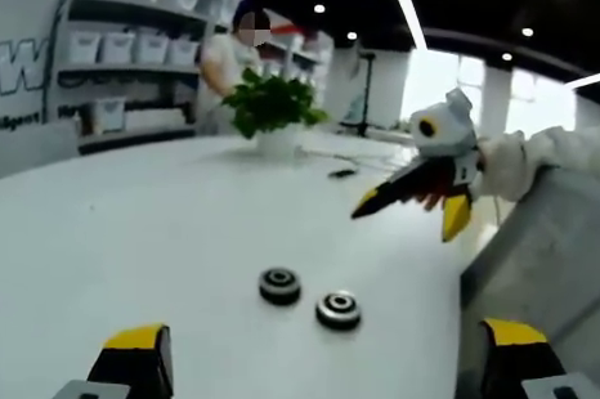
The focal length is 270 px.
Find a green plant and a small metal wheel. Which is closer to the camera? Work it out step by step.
Green plant: pixel (269, 103), depth ≈ 82.1 cm
Small metal wheel: pixel (281, 286), depth ≈ 25.8 cm
Comparison: 25.8 < 82.1
Closer: small metal wheel
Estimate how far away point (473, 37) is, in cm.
342.5
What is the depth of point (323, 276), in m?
0.313
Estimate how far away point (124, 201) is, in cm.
43.1
